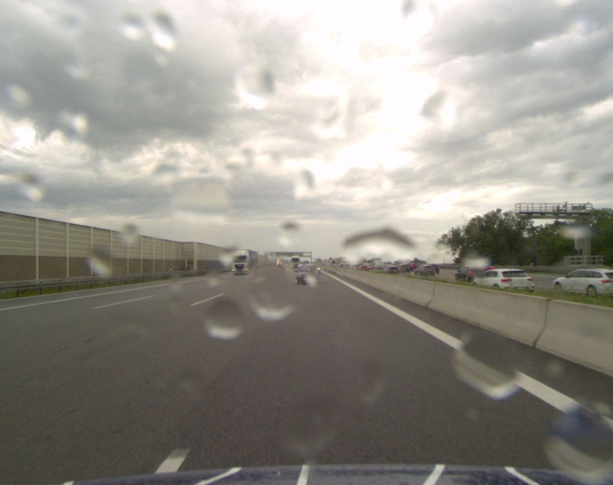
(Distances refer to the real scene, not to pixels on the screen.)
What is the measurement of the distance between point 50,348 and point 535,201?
49.3 m

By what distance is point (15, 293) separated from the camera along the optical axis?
25616 mm

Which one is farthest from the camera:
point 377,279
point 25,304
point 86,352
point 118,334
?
point 377,279

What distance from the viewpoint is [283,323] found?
34.9 ft

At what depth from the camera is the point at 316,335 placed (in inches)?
349

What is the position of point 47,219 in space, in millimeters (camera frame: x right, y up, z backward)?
(-21268, 1747, -32615)

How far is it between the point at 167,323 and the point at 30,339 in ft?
10.8

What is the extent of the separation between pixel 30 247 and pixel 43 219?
277 centimetres

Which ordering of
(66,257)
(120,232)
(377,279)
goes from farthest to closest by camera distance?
(120,232)
(66,257)
(377,279)

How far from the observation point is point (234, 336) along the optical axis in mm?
8921

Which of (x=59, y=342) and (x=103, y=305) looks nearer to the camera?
(x=59, y=342)

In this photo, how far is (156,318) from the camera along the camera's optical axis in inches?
495

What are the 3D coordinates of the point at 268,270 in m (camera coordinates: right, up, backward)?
(-3.92, -3.00, -40.10)

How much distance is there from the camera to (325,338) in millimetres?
8406

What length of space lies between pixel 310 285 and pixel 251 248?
41.0m

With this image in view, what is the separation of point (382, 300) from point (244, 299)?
6524 millimetres

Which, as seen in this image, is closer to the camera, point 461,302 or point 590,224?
point 461,302

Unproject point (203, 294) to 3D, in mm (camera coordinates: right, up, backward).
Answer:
(-5692, -2907, -21739)

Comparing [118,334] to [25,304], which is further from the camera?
[25,304]

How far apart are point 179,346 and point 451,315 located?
6.85 meters

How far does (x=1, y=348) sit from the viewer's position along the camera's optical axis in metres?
8.34

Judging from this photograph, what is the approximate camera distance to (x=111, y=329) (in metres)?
10.4

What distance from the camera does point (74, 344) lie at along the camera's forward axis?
8618 mm
